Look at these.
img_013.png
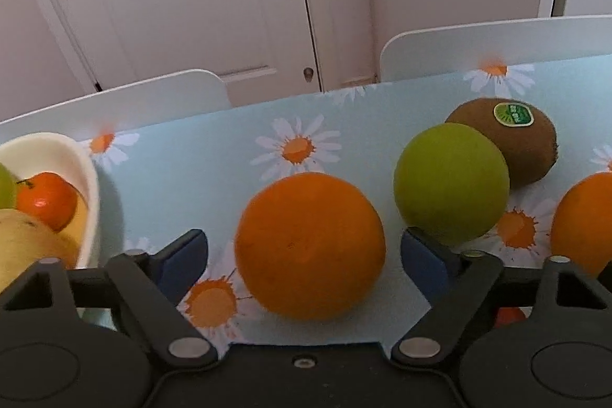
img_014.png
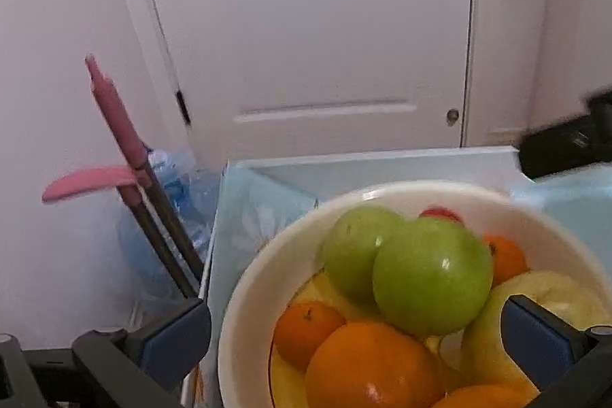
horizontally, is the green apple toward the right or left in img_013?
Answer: right
